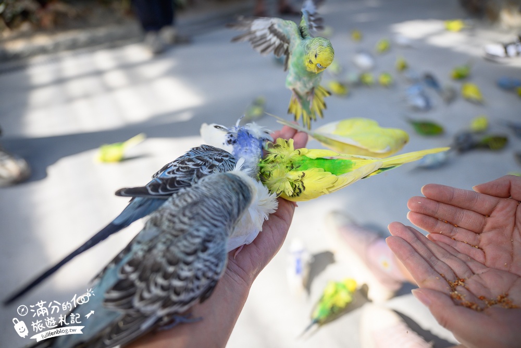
Q: dist the budgerigar @ x=177, y=179 to the green and yellow budgie @ x=322, y=169?
A: 4.1 inches
Q: Let me know the length of the budgerigar @ x=177, y=179.
A: 8.5 inches
